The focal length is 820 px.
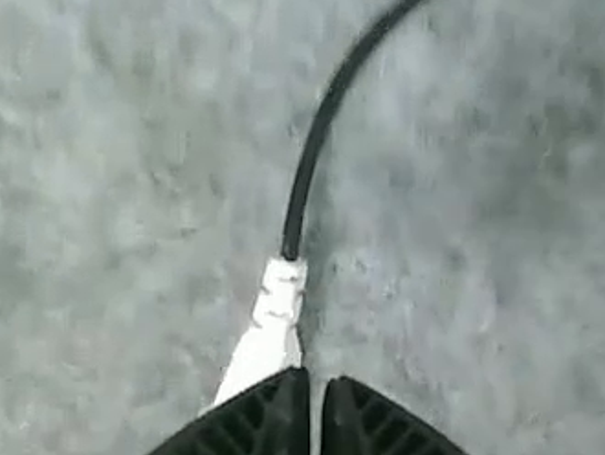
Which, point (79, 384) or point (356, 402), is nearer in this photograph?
point (356, 402)

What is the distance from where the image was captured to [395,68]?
0.552ft

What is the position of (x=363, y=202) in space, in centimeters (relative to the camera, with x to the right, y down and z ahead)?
(1.3, -0.5, 17.5)

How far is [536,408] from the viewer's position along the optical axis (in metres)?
0.182

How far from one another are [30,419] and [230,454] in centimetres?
10.0

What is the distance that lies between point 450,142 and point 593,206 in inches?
1.32

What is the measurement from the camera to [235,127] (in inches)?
6.85

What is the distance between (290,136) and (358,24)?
0.026 meters

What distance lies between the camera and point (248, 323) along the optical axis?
7.20 inches

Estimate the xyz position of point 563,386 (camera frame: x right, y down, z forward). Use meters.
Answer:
(0.058, 0.036, 0.180)

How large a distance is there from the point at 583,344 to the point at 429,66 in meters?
0.069

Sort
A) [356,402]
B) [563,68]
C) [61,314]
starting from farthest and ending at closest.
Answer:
[61,314]
[563,68]
[356,402]

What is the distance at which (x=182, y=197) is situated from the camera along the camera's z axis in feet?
0.584

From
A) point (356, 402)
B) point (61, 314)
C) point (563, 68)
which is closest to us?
point (356, 402)

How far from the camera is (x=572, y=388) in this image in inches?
7.07

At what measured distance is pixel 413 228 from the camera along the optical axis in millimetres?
175

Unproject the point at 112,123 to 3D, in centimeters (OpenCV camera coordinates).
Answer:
(-3.9, -2.1, 17.6)

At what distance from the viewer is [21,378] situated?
19.0 cm

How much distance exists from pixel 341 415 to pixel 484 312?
68 mm

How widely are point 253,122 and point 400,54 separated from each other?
0.109ft

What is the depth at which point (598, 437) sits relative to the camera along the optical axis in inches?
7.15

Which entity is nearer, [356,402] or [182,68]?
[356,402]

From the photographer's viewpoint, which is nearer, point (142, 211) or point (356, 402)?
point (356, 402)
